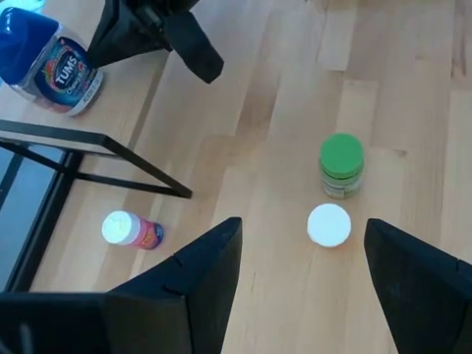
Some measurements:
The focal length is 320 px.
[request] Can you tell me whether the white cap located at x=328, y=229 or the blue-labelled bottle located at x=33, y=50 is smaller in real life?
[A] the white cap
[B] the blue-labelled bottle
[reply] [A]
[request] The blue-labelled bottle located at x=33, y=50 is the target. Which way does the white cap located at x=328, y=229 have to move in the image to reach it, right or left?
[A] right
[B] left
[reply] [B]
